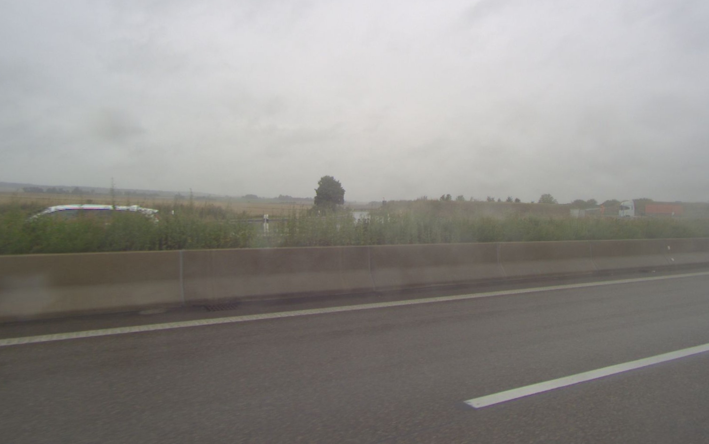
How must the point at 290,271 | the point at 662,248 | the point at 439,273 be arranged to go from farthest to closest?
the point at 662,248, the point at 439,273, the point at 290,271

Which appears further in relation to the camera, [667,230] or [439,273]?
[667,230]

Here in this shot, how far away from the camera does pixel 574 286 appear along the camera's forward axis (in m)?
9.52

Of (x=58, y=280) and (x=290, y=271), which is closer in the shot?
(x=58, y=280)

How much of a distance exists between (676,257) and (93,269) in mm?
15663

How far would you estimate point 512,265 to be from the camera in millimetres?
11039

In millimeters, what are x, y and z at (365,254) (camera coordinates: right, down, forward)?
(195, 610, 8950)

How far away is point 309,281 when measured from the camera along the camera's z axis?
326 inches

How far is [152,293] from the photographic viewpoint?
698 centimetres

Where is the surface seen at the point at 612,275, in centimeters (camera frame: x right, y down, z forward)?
(608, 121, 1117)

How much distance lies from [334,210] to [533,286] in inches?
169

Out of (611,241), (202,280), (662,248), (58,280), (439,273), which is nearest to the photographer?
(58,280)

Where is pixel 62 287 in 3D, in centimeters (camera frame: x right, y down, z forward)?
(-410, 88, 637)

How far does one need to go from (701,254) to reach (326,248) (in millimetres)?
13865

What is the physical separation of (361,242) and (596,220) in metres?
8.31

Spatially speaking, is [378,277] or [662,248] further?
[662,248]

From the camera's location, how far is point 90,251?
261 inches

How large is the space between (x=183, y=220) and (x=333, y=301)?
2.98m

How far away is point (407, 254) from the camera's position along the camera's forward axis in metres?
9.51

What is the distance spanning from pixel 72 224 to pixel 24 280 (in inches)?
45.2

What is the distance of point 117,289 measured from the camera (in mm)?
6725

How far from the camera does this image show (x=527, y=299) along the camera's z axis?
317 inches

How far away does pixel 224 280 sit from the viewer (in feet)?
24.9
